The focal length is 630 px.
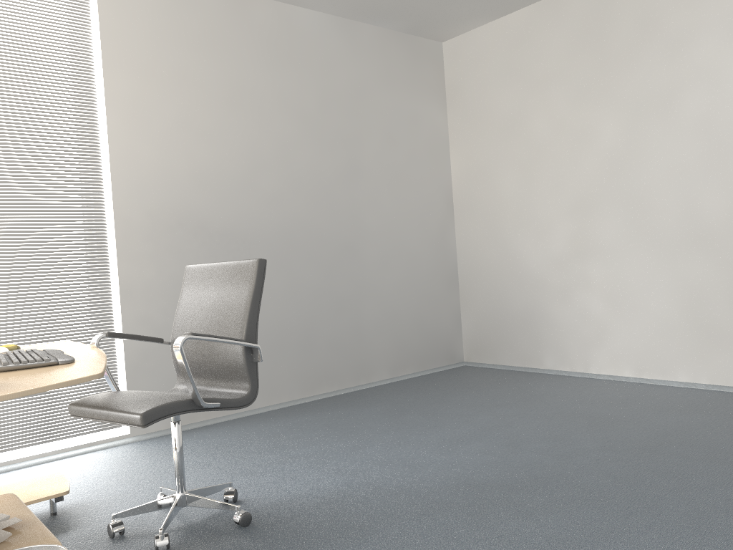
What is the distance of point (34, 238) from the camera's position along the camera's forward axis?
367 centimetres

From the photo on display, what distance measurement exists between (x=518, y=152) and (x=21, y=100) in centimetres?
365

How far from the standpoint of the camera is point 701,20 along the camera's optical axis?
163 inches

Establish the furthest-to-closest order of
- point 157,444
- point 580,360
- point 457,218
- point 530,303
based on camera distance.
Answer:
point 457,218
point 530,303
point 580,360
point 157,444

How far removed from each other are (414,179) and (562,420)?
261 centimetres

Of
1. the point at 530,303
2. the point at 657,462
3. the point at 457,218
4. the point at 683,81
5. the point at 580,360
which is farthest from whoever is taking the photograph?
the point at 457,218

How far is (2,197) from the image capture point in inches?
141

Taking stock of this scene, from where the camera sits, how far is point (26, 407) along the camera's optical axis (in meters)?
3.62

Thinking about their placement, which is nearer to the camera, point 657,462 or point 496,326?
point 657,462

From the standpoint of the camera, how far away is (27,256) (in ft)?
12.0

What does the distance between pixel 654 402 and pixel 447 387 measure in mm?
1511

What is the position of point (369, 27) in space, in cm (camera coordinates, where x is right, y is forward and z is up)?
(3, 530, 206)

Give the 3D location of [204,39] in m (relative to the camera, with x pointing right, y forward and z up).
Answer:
(-1.11, 4.33, 1.60)

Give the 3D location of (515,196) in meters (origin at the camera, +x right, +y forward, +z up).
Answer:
(1.26, 5.35, 0.66)

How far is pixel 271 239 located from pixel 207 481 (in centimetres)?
200

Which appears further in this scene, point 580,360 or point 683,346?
point 580,360

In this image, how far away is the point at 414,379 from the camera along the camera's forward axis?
5327 millimetres

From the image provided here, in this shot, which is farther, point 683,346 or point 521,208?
point 521,208

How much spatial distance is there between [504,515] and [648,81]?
11.0ft

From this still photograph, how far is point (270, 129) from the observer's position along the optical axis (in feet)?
15.2

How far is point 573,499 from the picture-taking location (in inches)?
99.4

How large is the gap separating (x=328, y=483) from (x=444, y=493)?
21.9 inches

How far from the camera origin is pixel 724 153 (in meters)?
4.09
